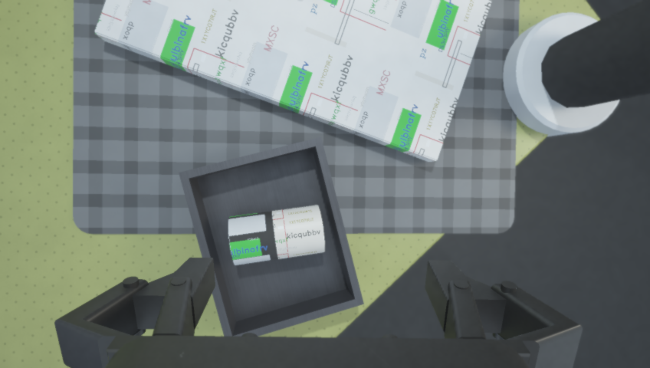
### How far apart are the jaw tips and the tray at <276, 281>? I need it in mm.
152

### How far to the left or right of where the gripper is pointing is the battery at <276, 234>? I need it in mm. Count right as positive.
-29

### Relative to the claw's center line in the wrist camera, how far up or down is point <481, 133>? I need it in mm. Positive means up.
+18

